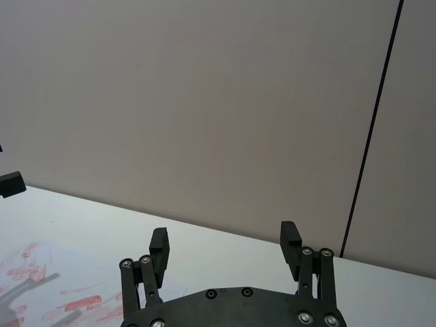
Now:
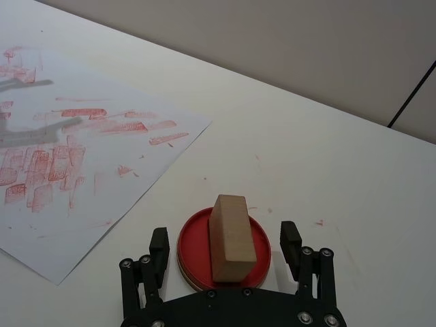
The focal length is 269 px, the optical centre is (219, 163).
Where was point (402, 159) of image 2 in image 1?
[353, 292]
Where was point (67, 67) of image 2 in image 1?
[71, 256]
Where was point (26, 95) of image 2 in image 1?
[37, 295]
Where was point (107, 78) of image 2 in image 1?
[103, 261]
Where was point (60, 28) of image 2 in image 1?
[67, 215]
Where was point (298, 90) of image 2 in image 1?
[260, 236]
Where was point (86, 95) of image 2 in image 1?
[85, 283]
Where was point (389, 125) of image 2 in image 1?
[341, 255]
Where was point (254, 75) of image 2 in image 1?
[223, 228]
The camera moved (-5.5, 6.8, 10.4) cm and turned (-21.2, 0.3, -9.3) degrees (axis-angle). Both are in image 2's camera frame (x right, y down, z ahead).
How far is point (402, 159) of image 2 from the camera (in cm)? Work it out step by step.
In image 1: (353, 292)
Lens distortion: small
With the camera's turn undone = (353, 292) rotated by (21.2, -0.3, 9.3) degrees = (324, 201)
Shift in x = 324 - 402 = -78 px
Pixels from centre = 324 - 219 = 105 px
Depth = (focal length × move right - pixels from centre × move ahead) / shift = (269 × (-5.5) - 105 × 10.4) / (-78) = (-1479.5 - 1092) / (-78) = -2571.5 / (-78) = 33.0 cm
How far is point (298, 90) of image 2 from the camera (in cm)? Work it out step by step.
In image 1: (260, 236)
Lens distortion: small
With the camera's turn undone = (260, 236) rotated by (21.2, -0.3, 9.3) degrees = (253, 140)
Shift in y = 140 - 90 = 50 px
Pixels from centre = 140 - 163 = -23 px
Depth = (focal length × move down - pixels from centre × move ahead) / shift = (269 × 6.8 - (-23) × 10.4) / 50 = (1829.2 - (-239.2)) / 50 = 2068.4 / 50 = 41.4 cm
